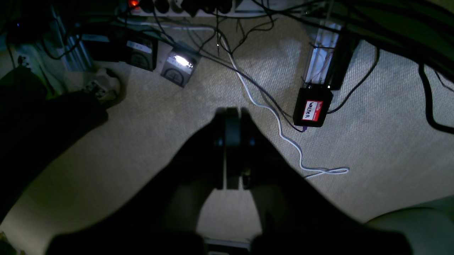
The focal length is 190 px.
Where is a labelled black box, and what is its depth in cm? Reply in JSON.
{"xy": [311, 111], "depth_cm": 61.0}
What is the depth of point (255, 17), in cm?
53.7
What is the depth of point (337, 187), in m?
0.845
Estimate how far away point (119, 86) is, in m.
0.720
